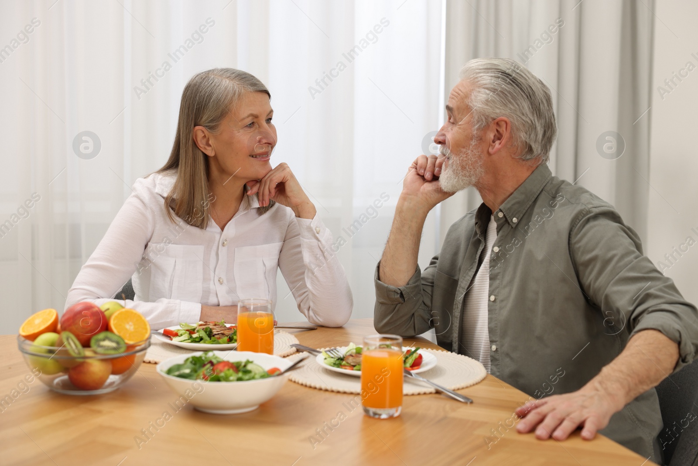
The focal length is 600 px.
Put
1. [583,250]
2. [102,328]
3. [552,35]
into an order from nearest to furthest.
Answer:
[102,328] → [583,250] → [552,35]

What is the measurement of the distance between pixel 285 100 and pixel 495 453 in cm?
224

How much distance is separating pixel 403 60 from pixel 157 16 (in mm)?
1170

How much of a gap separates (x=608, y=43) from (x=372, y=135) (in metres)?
1.31

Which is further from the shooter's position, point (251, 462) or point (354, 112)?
point (354, 112)

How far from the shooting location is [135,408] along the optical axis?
3.37 ft

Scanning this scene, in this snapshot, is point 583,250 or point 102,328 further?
point 583,250

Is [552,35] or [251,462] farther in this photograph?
[552,35]

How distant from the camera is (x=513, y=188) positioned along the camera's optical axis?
1.64 meters

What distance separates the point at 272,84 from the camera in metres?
2.82

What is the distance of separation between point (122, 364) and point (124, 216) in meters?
0.85

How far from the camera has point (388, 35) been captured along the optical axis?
2.93 metres

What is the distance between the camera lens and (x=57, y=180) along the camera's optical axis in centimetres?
262

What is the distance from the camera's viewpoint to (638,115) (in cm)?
319

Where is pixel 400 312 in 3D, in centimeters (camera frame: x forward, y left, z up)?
(166, -14, -22)

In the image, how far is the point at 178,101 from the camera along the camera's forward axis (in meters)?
2.74

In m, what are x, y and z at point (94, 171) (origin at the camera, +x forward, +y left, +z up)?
(2.65, 1.13, 0.27)

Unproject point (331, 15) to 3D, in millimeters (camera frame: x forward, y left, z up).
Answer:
(2855, 82, 1040)

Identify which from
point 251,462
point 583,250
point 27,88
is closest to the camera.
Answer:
point 251,462

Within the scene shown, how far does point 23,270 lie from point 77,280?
117 centimetres

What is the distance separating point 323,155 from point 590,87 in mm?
1439

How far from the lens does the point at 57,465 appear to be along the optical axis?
32.0 inches

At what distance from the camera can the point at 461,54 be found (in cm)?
295
